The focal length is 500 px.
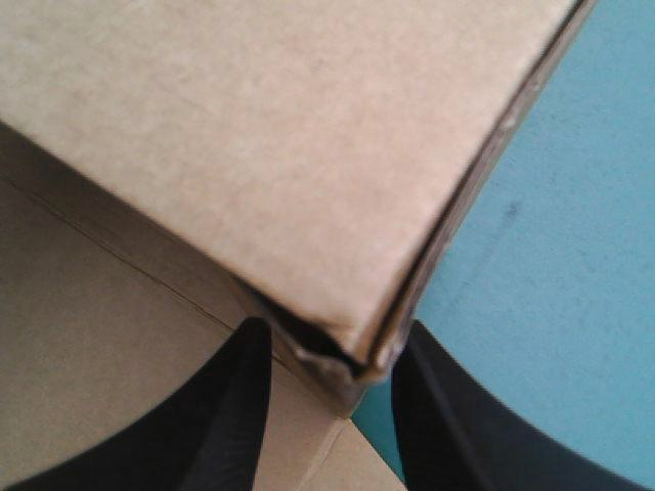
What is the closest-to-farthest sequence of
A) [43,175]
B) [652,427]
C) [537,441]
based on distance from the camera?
[537,441] → [652,427] → [43,175]

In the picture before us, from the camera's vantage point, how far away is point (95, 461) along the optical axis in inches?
2.52

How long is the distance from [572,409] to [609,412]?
0.051 feet

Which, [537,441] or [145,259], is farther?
[145,259]

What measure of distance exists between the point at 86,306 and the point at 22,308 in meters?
0.034

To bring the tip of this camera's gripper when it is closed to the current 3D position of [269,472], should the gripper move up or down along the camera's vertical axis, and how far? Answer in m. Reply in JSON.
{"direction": "down", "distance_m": 0.086}

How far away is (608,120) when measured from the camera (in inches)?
9.92

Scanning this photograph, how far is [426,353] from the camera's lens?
0.330 ft

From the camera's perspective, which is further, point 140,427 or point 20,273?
point 20,273

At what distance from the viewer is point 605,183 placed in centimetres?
24.5

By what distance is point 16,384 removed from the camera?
0.851 feet

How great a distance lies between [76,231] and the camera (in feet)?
0.915

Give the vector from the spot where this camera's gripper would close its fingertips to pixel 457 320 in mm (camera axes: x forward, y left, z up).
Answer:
(115, -60, -14)

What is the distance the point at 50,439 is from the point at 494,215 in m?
0.244

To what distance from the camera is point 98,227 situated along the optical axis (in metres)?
0.278

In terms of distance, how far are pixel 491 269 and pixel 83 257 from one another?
0.212m

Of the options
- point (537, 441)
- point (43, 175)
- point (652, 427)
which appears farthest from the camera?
point (43, 175)

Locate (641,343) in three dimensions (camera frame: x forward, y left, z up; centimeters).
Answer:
(22.8, -14.1, -5.4)

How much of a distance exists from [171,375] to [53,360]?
0.063m

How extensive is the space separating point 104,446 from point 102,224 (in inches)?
9.12

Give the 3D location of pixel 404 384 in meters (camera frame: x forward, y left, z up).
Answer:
(0.106, -0.016, -0.034)

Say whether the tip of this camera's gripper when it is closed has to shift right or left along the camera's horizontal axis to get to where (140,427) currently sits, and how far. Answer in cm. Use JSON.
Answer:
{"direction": "left", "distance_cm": 2.8}

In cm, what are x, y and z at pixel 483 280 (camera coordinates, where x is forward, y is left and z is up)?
(23.9, -7.4, -2.8)

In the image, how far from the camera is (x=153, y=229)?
0.276m

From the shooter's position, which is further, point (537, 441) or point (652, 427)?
point (652, 427)

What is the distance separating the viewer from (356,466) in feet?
0.782

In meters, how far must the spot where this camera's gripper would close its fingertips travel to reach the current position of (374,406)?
0.135
